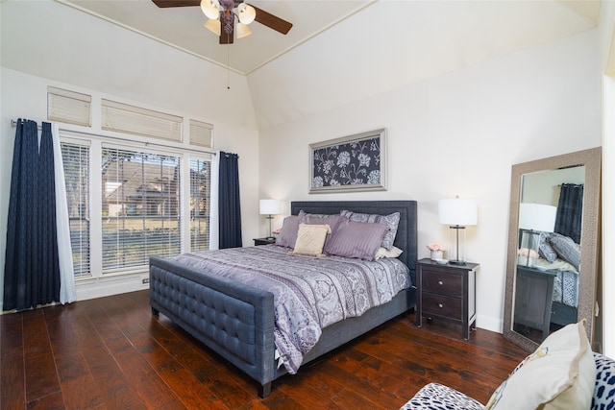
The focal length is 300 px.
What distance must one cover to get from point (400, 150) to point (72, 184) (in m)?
4.31

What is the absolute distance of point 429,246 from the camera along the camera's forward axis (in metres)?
3.28

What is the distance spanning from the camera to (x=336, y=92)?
4.27 metres

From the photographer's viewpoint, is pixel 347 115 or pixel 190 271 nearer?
pixel 190 271

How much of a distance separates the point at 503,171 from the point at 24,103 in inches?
215

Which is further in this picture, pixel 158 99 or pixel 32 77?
pixel 158 99

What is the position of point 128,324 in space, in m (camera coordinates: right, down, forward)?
(-1.91, 1.27, 3.16)

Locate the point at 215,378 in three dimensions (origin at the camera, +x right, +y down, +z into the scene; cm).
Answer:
(-67, 127, 217)

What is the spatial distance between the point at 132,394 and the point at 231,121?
4.46m

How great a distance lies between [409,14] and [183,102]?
3506 millimetres

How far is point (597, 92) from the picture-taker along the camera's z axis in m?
2.43

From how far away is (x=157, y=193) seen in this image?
4.66 meters

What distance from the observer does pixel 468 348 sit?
8.64 feet

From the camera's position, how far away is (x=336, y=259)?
3.16 metres

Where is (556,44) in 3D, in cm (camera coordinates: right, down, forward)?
(224, -144, 266)

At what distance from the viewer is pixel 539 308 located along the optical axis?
2.53 m

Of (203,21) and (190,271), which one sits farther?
(203,21)

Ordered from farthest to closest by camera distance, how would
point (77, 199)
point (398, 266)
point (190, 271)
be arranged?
point (77, 199) → point (398, 266) → point (190, 271)

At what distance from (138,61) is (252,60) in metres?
1.52

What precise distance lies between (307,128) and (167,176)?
7.89 ft

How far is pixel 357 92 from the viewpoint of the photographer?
4098mm

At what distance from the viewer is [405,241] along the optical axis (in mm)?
3555

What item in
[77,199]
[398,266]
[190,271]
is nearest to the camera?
[190,271]
